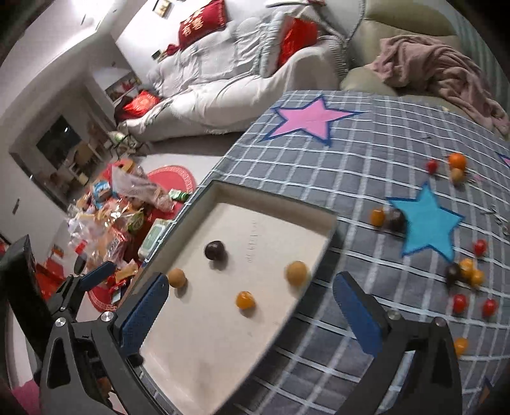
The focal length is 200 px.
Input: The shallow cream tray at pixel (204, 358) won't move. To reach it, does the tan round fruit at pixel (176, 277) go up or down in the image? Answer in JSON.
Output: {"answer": "down"}
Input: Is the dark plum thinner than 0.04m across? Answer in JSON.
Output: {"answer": true}
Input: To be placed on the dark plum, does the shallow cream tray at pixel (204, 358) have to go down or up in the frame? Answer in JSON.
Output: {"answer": "up"}
